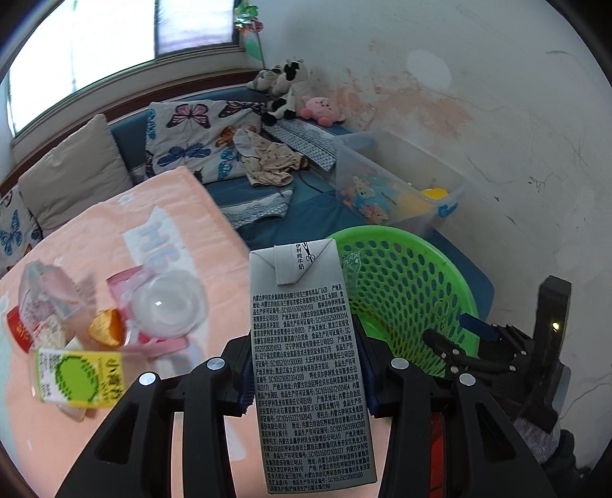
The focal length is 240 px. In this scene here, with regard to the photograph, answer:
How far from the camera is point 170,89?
95.1cm

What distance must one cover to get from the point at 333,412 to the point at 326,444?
0.045ft

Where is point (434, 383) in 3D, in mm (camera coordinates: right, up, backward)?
(47, -45, -68)

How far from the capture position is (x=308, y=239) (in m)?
0.75

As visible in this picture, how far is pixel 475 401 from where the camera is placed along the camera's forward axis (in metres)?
0.05

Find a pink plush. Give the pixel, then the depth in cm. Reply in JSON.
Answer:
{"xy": [321, 107], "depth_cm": 93.2}

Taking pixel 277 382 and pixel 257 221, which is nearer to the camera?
pixel 277 382

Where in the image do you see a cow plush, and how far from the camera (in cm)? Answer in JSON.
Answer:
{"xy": [287, 87], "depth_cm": 96.4}

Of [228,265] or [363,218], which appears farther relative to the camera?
[363,218]

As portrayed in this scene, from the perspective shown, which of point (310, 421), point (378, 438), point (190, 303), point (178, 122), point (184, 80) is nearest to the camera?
point (310, 421)

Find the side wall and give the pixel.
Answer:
(478, 95)

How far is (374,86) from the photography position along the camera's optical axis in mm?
766

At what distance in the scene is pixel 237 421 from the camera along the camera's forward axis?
180 millimetres

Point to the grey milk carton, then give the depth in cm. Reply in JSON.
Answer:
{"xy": [310, 368], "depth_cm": 8.4}

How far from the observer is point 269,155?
952 millimetres

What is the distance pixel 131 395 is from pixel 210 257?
0.867ft

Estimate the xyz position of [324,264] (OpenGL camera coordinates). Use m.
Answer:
(0.009, -0.002, -0.107)

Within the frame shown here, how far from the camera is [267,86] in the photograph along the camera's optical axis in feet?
3.33

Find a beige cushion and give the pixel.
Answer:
(72, 171)

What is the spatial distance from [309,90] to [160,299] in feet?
3.94

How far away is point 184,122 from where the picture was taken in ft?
2.76

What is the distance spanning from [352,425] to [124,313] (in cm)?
25.2
